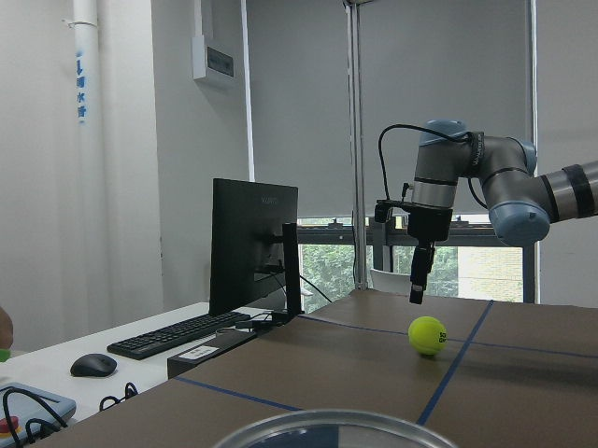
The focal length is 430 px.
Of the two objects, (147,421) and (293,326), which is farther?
(293,326)

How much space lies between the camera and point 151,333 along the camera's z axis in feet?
4.170

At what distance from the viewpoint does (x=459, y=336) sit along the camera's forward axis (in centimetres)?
89.6

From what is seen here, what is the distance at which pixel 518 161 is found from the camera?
28.02 inches

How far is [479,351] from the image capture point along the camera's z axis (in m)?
0.805

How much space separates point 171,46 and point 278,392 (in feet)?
7.167

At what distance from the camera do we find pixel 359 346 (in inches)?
33.31

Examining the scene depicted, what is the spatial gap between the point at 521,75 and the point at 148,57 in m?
1.923

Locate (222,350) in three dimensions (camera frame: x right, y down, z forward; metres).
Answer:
(-0.168, 0.275, 0.957)

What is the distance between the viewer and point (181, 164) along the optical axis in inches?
94.57

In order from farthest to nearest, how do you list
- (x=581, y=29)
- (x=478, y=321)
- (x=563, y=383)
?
(x=581, y=29), (x=478, y=321), (x=563, y=383)

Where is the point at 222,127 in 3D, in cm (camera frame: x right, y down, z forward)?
(-47.7, -61.7, 271.5)

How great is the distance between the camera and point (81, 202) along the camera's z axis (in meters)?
2.360

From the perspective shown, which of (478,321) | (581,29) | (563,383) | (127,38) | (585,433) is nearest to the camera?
(585,433)

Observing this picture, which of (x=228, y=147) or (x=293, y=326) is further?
(x=228, y=147)

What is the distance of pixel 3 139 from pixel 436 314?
2.199m

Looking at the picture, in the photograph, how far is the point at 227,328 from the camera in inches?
52.85

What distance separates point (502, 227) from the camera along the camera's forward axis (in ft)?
2.150

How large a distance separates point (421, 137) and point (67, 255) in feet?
7.391

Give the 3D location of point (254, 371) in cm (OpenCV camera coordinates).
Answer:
(-7.6, 24.9, 74.2)

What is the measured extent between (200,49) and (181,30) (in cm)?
13.9

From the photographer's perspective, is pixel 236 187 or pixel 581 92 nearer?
pixel 236 187

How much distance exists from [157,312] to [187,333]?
1140 mm
